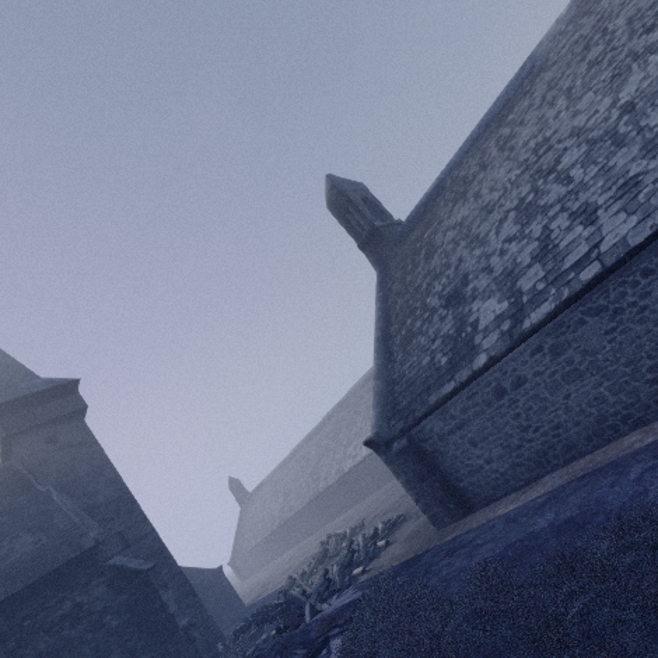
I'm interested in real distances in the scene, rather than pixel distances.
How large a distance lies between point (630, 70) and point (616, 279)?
479cm

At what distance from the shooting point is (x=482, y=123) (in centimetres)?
1522

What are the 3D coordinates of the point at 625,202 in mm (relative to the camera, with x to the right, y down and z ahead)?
(5578, -2342, 8351)

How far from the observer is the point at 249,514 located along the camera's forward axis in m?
60.5

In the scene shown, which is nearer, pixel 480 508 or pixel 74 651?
pixel 480 508

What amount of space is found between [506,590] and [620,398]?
16.7 feet

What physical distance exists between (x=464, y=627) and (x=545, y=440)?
5.51 metres

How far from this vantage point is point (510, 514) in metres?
9.26

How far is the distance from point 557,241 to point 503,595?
726 centimetres

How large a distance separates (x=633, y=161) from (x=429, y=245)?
709cm

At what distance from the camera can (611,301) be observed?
836cm

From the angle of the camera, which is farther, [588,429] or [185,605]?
[185,605]

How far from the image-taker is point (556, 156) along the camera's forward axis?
10.8 m

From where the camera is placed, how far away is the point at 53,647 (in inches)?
612

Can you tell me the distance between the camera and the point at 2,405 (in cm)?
2157

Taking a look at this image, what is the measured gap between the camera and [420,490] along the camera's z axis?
40.1 feet

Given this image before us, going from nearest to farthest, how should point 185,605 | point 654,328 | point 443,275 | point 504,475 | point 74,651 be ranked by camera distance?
1. point 654,328
2. point 504,475
3. point 443,275
4. point 74,651
5. point 185,605

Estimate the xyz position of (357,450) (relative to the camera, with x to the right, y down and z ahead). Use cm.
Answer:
(267, 1080, 3862)

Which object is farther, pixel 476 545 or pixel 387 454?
pixel 387 454

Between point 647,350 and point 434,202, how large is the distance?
968cm

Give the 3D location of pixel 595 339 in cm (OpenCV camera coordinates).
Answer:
(536, 23, 869)

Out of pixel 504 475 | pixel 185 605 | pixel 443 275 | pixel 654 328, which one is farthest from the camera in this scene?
pixel 185 605

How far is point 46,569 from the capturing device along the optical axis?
16.6 metres
